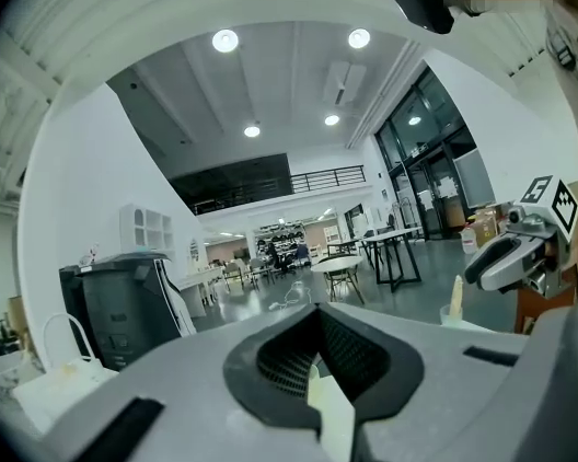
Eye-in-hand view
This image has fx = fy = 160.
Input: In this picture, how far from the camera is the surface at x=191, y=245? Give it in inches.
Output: About 150.9 in
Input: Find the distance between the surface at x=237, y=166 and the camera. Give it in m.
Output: About 7.246 m
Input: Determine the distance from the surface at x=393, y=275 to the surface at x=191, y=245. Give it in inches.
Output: About 173.2 in
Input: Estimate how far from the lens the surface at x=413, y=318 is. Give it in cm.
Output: About 118.2 cm
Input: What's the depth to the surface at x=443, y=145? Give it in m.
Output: About 2.735 m
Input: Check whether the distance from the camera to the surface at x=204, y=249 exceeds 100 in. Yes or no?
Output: Yes
